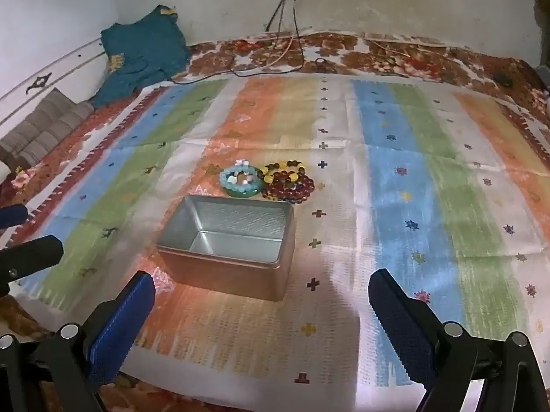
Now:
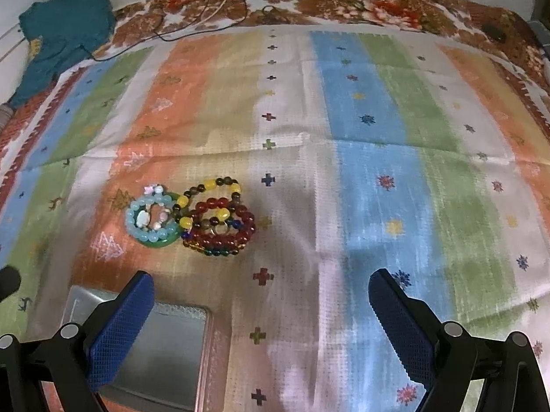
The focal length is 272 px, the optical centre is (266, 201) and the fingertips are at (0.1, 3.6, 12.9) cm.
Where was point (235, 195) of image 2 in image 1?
[301, 169]
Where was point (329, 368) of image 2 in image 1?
[363, 266]
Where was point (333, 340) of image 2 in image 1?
[365, 250]
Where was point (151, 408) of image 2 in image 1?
[236, 279]
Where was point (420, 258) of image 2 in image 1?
[424, 215]
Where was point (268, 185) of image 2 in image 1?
[322, 167]
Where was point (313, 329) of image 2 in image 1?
[352, 241]
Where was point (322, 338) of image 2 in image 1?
[358, 248]
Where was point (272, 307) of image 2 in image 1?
[324, 229]
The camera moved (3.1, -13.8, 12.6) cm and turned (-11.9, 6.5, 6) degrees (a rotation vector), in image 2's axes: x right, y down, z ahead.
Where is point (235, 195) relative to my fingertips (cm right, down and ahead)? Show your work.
In image 1: (301, 169)
Lens distortion: small
Corrected for the turn = (301, 169) rotated by (11.9, -6.5, -6) degrees = (264, 108)
Disparity in y = 108 - 195 = -87 px
Pixels from centre = 108 - 201 = -93 px
Depth = (focal length × move down - pixels from centre × move ahead) / disparity = (272 × (-13.8) - (-93) × 12.6) / (-87) = (-3753.6 - (-1171.8)) / (-87) = -2581.8 / (-87) = 29.7 cm
Right of the camera = (x - centre x) × depth / focal length = (235 - 266) × 29.7 / 272 = -3.4 cm
Down from the camera = (y - centre y) × depth / focal length = (195 - 201) × 29.7 / 272 = -0.7 cm
From the fingertips = (right, down, depth) - fingertips = (-3.4, -0.7, 29.7) - (0.1, 3.6, 12.9) = (-3.5, -4.3, 16.8) cm
Between the fingers? no
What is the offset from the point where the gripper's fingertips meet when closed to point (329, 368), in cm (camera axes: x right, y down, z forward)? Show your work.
In image 1: (363, 266)
Lens distortion: too large to triangulate
Depth ≈ 19.2 cm
Right of the camera ≈ 5.3 cm
Down from the camera ≈ 14.1 cm
From the fingertips = (right, down, depth) - fingertips = (5.3, 14.1, 19.2) - (0.1, 3.6, 12.9) = (5.2, 10.5, 6.3) cm
Between the fingers? no
